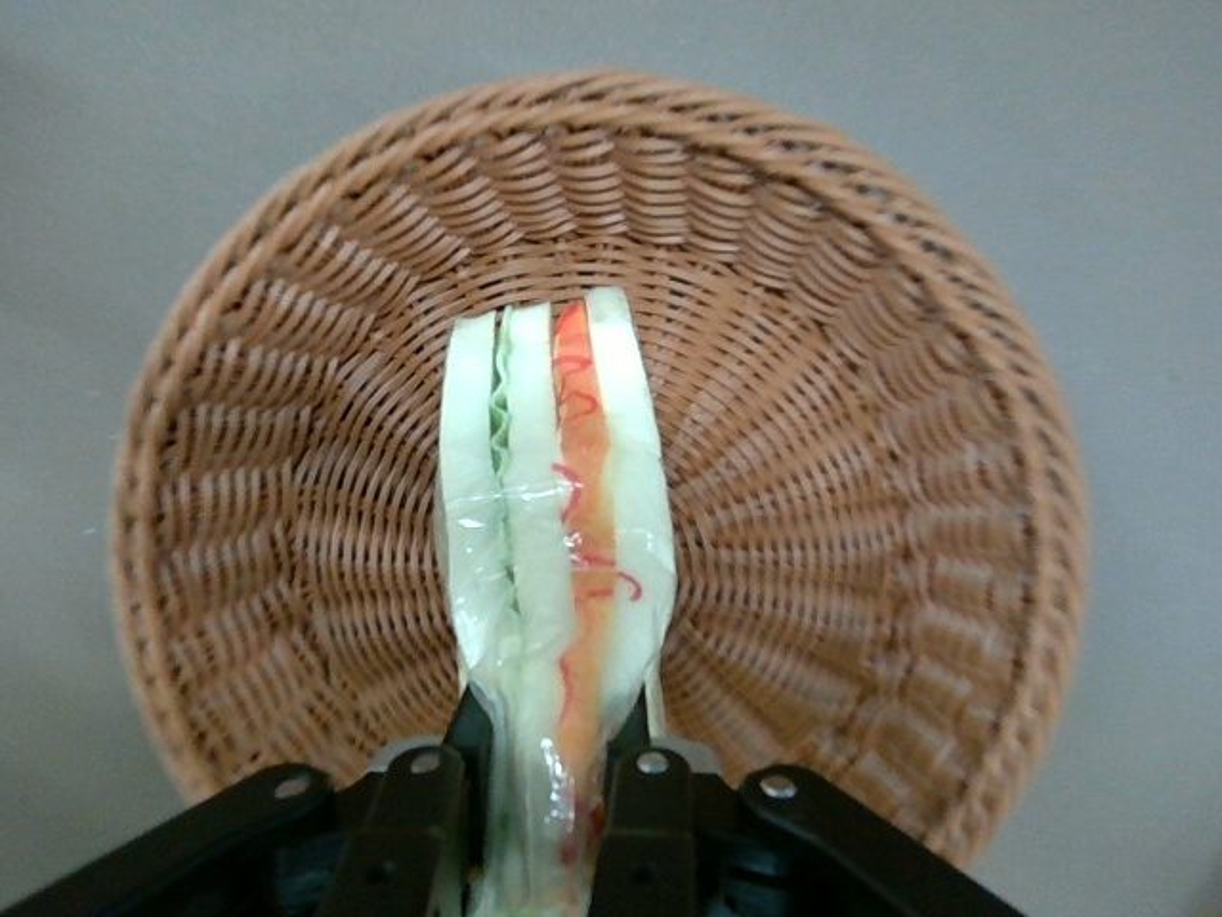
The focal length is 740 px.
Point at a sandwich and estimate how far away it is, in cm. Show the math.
Position in the image: (562, 556)
Edge pixels: (448, 612), (675, 595)
Size in pixels = √((675 − 448)² + (612 − 595)²) = 228 px
Physical size ≈ 4.5 cm
Distance from the camera = focal length × physical size / size in pixels = 740 × 4.5 / 228 = 14.6 cm
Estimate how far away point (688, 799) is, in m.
0.107
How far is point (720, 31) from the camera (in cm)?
24.9
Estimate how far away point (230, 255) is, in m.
0.209
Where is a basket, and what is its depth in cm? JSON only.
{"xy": [877, 478], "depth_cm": 25.3}
